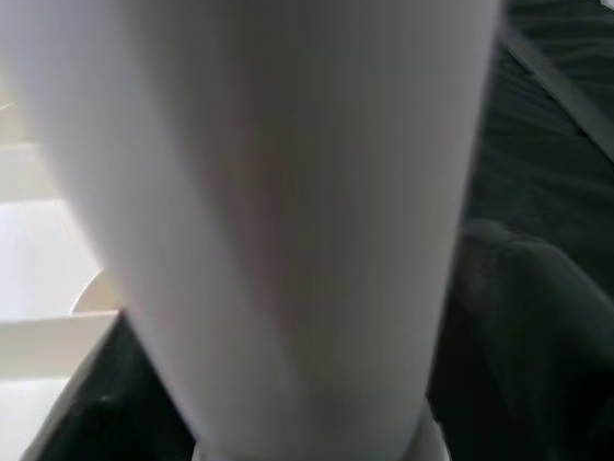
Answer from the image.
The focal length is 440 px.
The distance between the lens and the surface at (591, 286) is 6.6 centimeters.
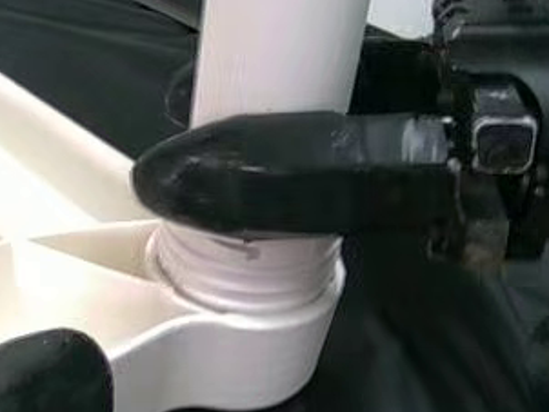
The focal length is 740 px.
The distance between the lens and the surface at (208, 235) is 16.6 centimeters.
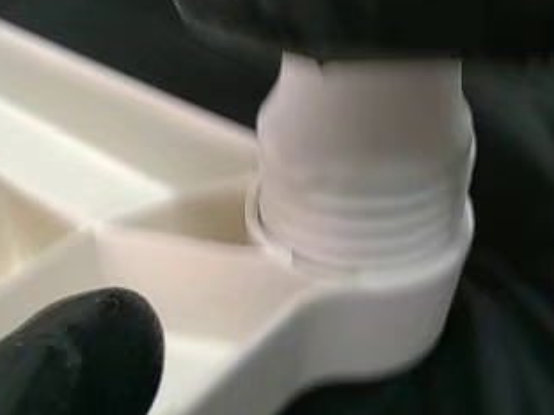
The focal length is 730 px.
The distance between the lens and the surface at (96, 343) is 8.2 centimeters.
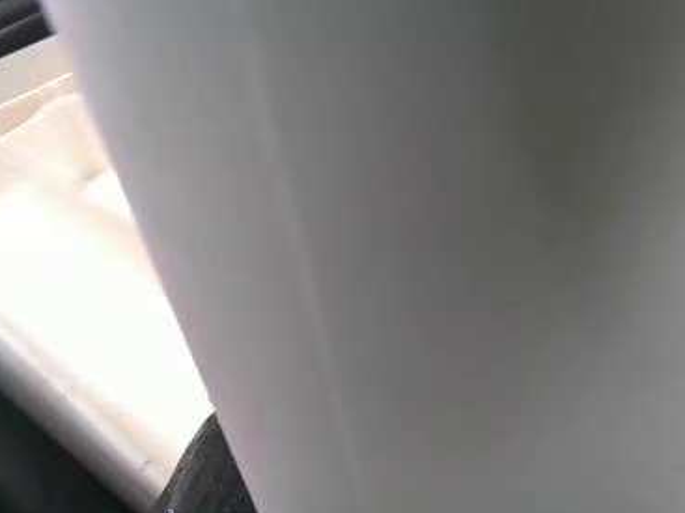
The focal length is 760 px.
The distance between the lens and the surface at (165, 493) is 6.7 centimeters.
